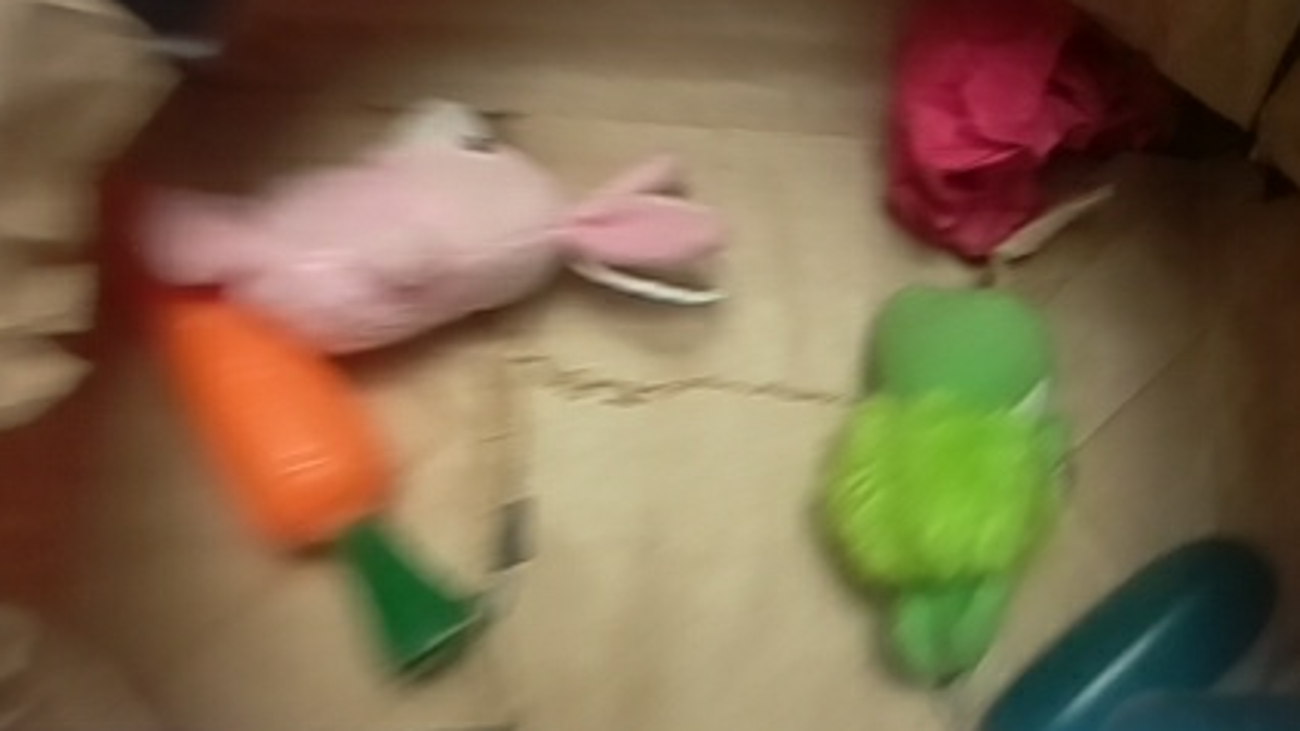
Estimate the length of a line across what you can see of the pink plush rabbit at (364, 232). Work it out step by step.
Actual span ≈ 10.7 cm
Edge pixels: (155, 274), (674, 171)
Apparent span = sqrt((674 - 155)^2 + (274 - 171)^2) = 529 px
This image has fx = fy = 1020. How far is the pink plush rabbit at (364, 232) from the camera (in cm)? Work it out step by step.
Depth = focal length * actual span / apparent span = 1020 * 10.7 / 529 = 20.6 cm
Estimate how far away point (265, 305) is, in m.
0.199
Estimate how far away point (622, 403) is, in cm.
22.2
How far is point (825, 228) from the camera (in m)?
0.230
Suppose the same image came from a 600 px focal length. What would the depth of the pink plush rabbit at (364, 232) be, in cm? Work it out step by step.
Depth = focal length * actual span / apparent span = 600 * 10.7 / 529 = 12.1 cm
